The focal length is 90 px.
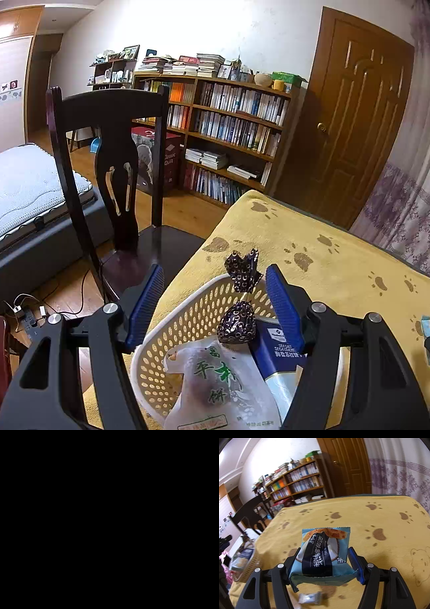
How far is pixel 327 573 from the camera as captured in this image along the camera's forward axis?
0.222 ft

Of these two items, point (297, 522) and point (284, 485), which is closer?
point (297, 522)

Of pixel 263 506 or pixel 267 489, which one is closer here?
pixel 263 506

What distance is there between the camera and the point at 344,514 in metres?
0.301

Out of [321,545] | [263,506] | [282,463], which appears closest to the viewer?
[321,545]

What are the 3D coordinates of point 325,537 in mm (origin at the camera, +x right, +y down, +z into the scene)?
(2, 17, 106)

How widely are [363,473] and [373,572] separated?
1.632m

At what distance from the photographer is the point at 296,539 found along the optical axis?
27.4cm

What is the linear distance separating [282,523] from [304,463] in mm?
1358

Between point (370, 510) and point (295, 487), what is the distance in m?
1.759

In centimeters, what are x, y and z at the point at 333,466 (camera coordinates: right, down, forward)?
(15.6, -105.4, 132.5)

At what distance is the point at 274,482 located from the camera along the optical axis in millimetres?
1749

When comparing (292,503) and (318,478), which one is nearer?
(318,478)

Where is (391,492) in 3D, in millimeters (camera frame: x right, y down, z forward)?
(764, -363, 721)

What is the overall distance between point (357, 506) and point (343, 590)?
0.954 ft

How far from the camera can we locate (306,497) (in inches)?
67.82

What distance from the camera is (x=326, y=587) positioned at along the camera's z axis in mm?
138

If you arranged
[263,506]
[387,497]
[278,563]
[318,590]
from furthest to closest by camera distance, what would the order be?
1. [263,506]
2. [387,497]
3. [278,563]
4. [318,590]

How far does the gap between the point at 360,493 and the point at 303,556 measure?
5.577 ft

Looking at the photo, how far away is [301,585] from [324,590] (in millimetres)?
55

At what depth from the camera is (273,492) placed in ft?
6.265

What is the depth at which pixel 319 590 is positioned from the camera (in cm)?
13.5

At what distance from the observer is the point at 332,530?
118 millimetres
